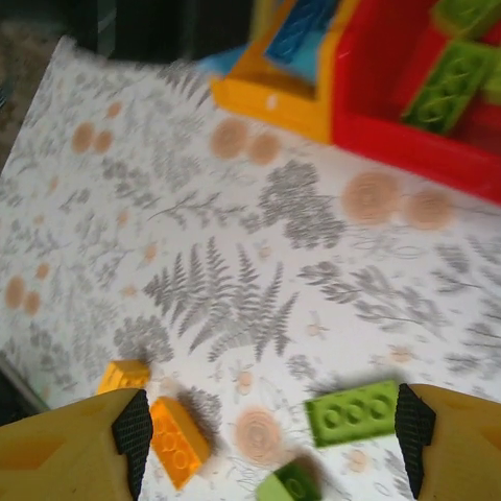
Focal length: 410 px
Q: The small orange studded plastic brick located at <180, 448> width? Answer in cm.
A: 3.7
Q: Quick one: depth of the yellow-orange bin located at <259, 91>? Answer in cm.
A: 30.4
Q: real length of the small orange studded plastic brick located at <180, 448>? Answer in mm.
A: 60
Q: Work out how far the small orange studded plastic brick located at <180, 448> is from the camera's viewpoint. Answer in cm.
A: 30.9
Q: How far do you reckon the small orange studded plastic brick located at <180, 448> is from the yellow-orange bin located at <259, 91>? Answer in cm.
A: 27.7
